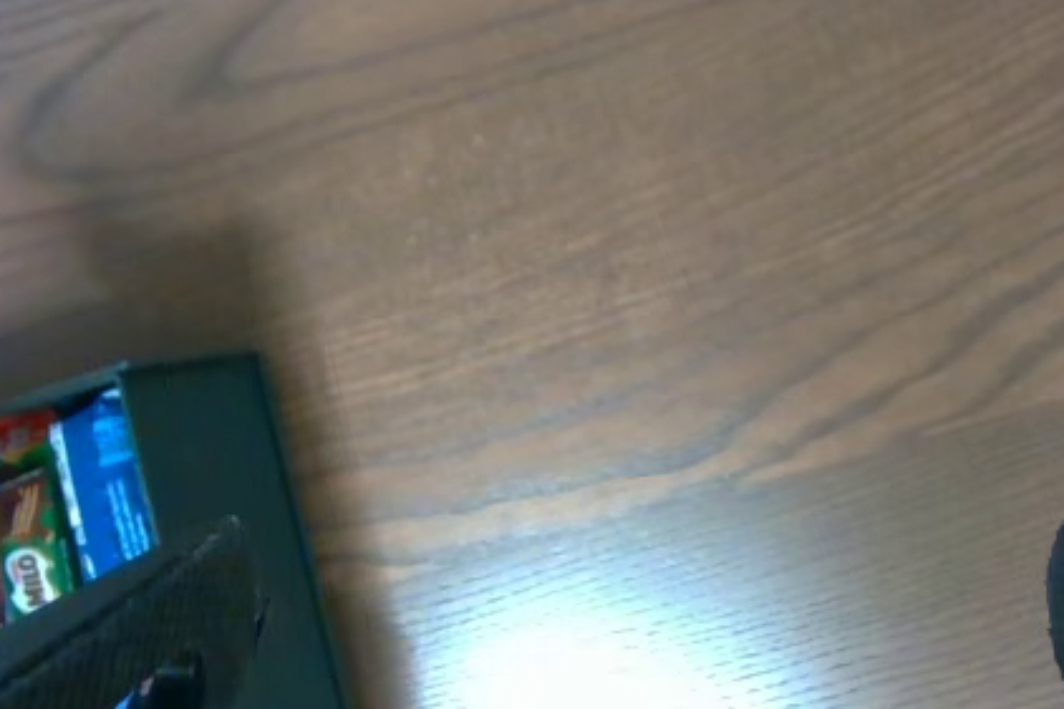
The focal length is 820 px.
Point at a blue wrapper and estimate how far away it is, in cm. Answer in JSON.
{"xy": [97, 457], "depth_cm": 31.0}
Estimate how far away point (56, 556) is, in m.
0.314
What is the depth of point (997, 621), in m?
0.320
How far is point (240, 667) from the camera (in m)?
0.095
